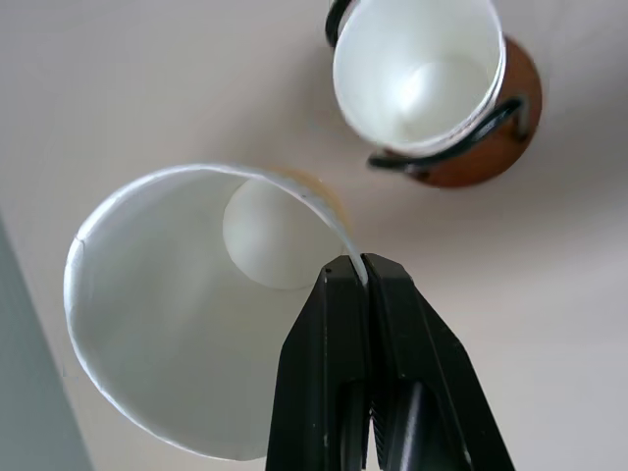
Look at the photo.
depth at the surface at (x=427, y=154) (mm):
171
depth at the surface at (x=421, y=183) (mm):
276
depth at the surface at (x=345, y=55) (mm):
190
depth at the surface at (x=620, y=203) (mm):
233
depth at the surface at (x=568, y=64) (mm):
234
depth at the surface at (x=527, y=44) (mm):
242
